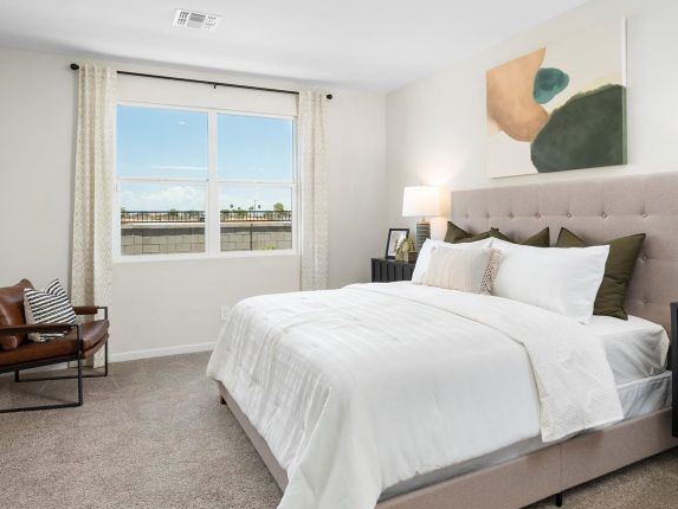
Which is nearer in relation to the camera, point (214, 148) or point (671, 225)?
point (671, 225)

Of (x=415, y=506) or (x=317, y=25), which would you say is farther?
(x=317, y=25)

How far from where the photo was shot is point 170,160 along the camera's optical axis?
4.74 meters

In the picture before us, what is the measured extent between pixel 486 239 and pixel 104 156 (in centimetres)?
328

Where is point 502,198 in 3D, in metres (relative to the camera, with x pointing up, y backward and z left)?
(0.44, -3.74, -1.26)

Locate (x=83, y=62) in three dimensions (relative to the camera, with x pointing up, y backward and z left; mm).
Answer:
(1662, -4256, 2196)

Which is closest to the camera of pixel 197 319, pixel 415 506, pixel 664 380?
pixel 415 506

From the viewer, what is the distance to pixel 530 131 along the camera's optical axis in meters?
3.51

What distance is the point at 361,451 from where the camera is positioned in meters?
1.66

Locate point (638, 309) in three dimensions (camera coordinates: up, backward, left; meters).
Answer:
(-0.31, -2.80, -1.72)

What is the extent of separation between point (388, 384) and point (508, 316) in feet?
2.68

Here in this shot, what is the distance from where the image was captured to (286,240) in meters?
5.26

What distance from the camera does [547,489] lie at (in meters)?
2.10

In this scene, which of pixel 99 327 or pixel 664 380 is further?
pixel 99 327

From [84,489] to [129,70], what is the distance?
3.46 m

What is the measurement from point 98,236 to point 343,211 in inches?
93.3

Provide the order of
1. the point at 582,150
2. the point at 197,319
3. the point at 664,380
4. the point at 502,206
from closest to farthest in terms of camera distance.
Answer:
the point at 664,380 < the point at 582,150 < the point at 502,206 < the point at 197,319

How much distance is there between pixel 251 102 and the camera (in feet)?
16.1

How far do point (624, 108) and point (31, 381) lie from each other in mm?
4641

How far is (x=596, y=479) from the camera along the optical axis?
2332mm

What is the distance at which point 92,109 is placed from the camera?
4266 millimetres

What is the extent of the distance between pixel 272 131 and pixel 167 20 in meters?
1.79

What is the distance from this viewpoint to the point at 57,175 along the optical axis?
427 cm
